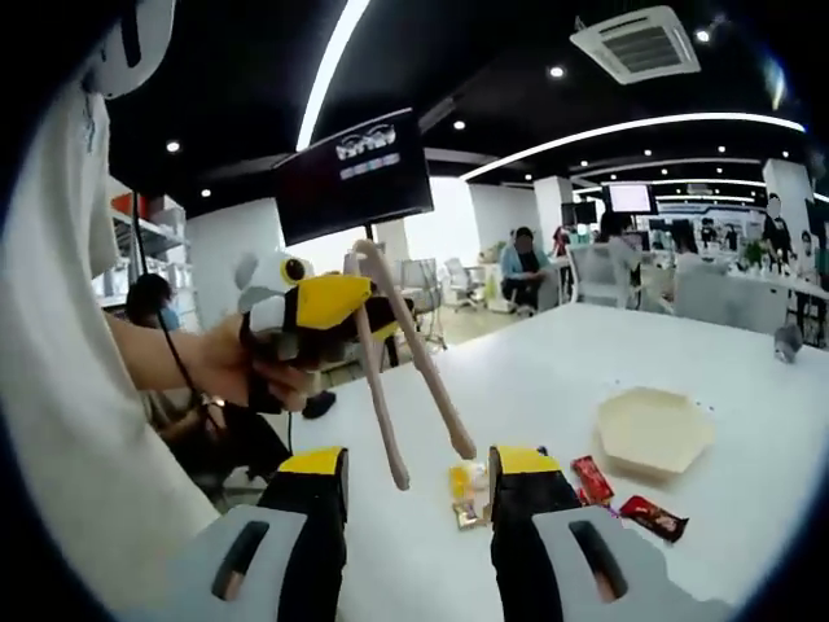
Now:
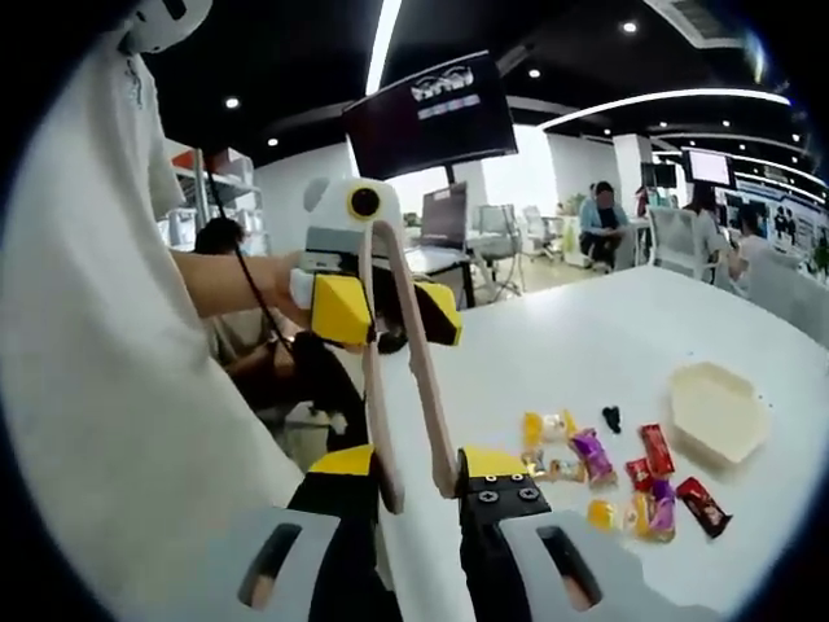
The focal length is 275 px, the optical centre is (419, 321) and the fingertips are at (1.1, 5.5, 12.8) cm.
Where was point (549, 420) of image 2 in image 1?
[476, 470]
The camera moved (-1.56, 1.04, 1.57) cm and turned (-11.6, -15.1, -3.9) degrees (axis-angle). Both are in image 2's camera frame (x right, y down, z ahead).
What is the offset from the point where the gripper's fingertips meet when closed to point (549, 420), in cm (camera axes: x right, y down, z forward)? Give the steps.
Match in image 1: (476, 470)
Lens distortion: too large to triangulate
Depth by eye ≈ 30.0 cm
Right of the camera ≈ 16.3 cm
Down from the camera ≈ 12.4 cm
Offset = (right, down, depth) - fingertips = (16.3, 12.4, 30.0) - (1.1, 5.5, 12.8) = (15.2, 6.9, 17.2) cm
Would the fingertips close on that exact spot? no
